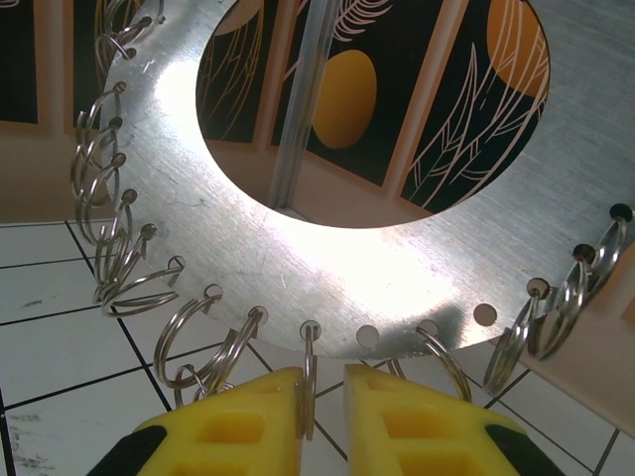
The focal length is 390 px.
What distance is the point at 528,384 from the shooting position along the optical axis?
0.459 metres

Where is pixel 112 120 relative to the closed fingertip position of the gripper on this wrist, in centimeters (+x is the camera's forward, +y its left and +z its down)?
(0.8, 5.5, -6.6)

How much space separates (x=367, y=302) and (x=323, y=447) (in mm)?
278

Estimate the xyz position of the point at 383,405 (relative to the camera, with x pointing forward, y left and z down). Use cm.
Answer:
(7.1, -1.2, 2.9)

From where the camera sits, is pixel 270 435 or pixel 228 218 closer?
pixel 270 435

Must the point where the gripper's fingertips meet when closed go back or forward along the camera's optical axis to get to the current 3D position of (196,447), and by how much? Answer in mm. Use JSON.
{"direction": "back", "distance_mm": 34}

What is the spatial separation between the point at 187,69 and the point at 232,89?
2.146 ft

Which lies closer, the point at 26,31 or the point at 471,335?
the point at 471,335

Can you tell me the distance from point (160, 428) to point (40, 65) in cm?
62.0

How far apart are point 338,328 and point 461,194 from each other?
0.544 meters

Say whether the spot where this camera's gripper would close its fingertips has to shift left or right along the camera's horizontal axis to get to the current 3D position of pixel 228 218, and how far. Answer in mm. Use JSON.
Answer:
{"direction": "left", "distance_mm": 23}

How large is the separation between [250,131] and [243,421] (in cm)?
74.1

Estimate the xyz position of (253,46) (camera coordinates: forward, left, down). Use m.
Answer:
(0.690, 0.113, -0.347)

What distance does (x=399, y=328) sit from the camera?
3.22 inches

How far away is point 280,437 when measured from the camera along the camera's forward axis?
6.2 cm

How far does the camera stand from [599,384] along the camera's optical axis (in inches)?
18.27

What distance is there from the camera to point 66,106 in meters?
0.548

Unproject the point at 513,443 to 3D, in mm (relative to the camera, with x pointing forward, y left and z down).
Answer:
(58, -29, 30)

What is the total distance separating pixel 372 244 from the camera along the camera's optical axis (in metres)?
0.085

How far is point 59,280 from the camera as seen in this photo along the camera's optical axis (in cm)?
42.0

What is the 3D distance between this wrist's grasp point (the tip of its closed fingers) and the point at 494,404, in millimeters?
396

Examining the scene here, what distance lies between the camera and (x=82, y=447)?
26.7 centimetres

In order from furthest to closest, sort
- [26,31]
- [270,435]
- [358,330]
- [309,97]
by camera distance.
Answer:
[309,97]
[26,31]
[358,330]
[270,435]

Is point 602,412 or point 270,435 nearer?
point 270,435

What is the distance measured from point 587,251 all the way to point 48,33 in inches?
25.45

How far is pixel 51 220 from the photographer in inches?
20.80

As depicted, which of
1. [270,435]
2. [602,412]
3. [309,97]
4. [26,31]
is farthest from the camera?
[309,97]
